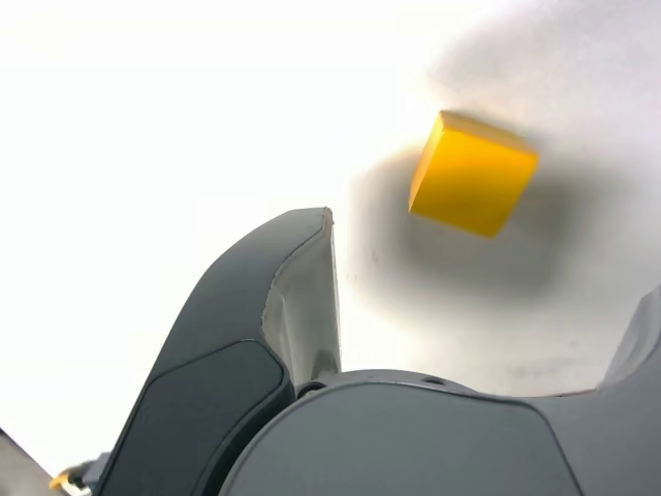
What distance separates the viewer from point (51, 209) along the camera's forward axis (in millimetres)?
270

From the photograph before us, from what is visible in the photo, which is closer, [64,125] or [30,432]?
[64,125]

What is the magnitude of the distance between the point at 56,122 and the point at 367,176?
187 mm

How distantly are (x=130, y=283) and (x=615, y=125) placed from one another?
0.996ft

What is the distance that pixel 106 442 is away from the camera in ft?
1.313

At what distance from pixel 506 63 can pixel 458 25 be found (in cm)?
2.7

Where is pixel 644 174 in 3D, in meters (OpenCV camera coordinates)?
(0.150, -0.035, 0.189)

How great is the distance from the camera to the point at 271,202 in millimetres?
235

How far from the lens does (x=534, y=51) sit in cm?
17.3

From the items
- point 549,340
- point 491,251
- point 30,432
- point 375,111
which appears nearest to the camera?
point 375,111

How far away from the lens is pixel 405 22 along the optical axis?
177 millimetres

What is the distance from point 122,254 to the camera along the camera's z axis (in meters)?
0.277

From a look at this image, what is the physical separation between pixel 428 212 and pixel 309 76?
0.088 meters

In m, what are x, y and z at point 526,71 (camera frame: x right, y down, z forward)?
(0.088, -0.079, 0.178)

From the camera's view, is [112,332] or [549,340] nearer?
[549,340]

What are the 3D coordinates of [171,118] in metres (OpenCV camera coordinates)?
(-0.086, -0.072, 0.221)

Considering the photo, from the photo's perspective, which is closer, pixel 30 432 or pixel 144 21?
pixel 144 21

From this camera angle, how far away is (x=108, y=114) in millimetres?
228

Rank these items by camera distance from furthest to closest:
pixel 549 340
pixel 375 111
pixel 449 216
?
pixel 549 340, pixel 375 111, pixel 449 216

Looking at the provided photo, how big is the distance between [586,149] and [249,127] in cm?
16.7

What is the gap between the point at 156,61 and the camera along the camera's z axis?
0.208m

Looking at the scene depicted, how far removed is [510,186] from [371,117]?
7.5 centimetres

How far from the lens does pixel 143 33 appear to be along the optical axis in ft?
0.662
